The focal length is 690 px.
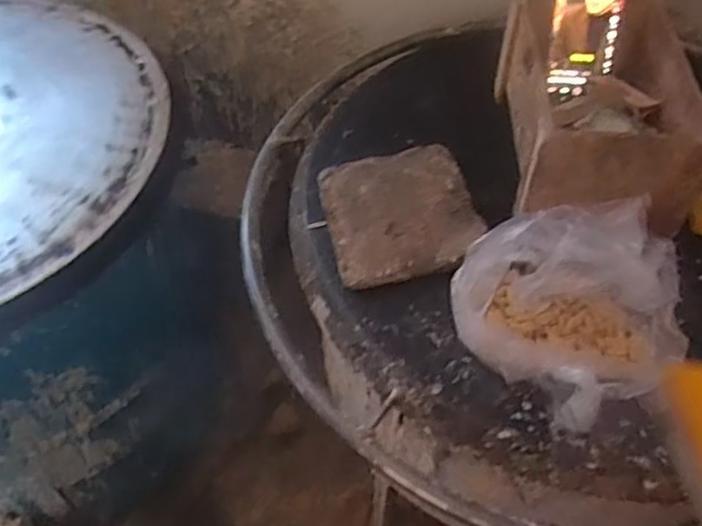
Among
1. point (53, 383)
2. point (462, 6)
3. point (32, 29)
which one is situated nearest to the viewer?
point (53, 383)

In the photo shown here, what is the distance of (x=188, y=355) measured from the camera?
4.356 ft

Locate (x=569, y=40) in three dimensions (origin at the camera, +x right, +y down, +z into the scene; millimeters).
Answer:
(247, -252, 776)

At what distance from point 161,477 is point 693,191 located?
3.325 feet

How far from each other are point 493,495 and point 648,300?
0.877 feet

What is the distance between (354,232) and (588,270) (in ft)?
0.783

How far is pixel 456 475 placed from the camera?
74.3 cm

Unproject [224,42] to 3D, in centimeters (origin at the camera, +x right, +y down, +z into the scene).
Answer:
(-24.1, -42.2, 131.2)

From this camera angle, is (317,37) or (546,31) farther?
(317,37)

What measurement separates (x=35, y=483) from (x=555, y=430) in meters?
0.845

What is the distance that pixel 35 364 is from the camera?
87.8cm

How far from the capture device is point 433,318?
65.7cm

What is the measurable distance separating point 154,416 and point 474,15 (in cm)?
92.1

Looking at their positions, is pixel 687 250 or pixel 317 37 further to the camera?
pixel 317 37

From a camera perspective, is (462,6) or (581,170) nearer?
(581,170)

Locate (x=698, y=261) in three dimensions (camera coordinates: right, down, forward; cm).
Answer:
(35.4, -0.1, 70.2)

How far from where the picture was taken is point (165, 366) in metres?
1.310

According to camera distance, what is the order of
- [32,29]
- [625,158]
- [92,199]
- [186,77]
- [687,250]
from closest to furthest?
[625,158] → [687,250] → [92,199] → [32,29] → [186,77]

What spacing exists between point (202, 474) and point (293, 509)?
0.624ft

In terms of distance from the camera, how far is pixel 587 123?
722mm

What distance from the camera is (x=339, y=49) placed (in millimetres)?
1225

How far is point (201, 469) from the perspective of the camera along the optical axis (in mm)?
1304

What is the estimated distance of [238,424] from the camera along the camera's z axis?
1356 mm
